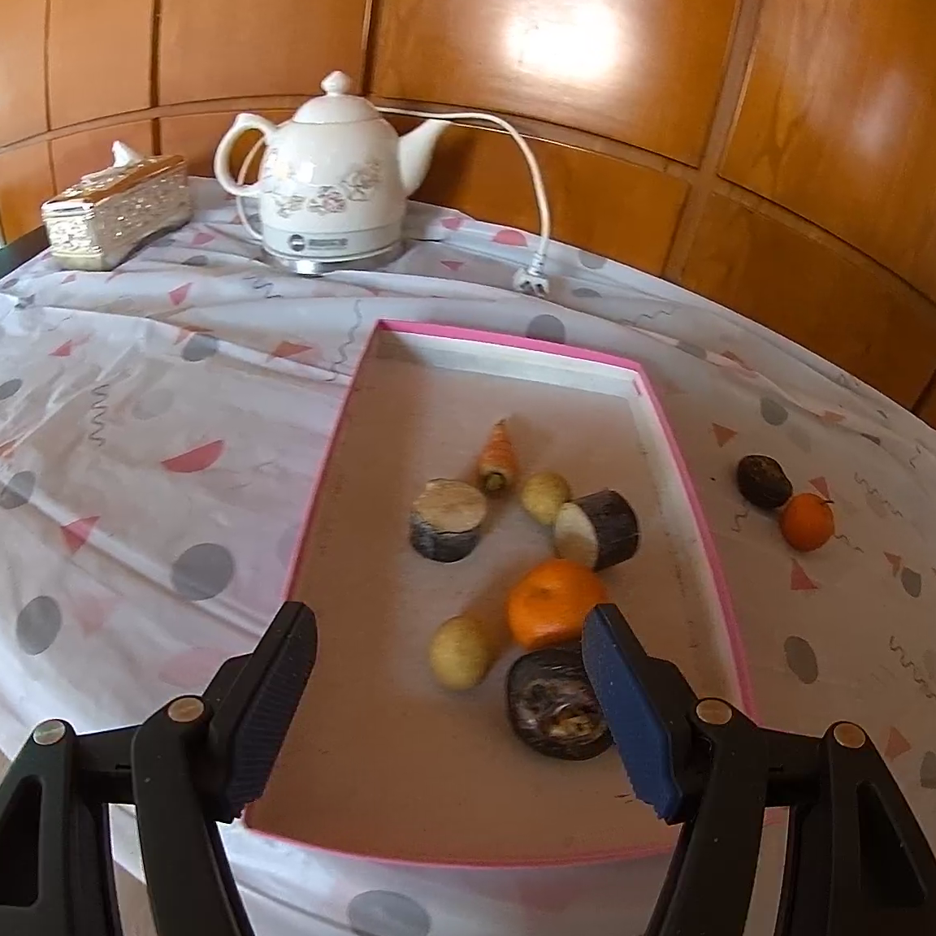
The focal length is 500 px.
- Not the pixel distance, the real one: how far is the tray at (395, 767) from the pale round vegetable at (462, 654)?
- 50 millimetres
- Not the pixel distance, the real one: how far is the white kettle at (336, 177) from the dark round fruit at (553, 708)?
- 425 millimetres
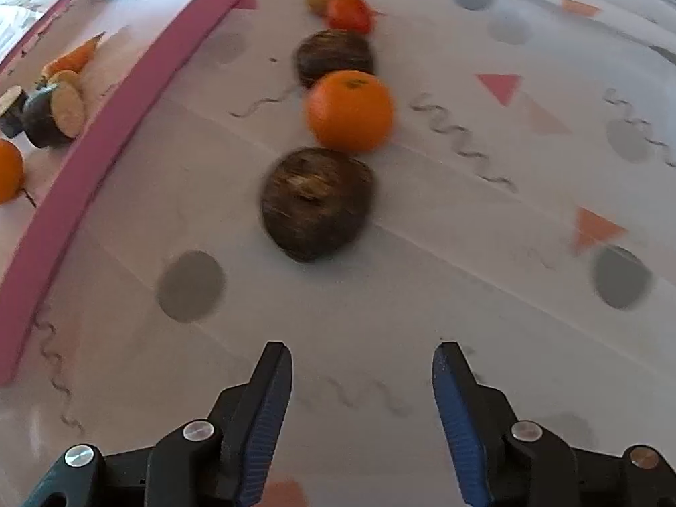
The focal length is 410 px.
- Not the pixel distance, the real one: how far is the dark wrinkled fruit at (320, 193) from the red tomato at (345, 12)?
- 124 millimetres
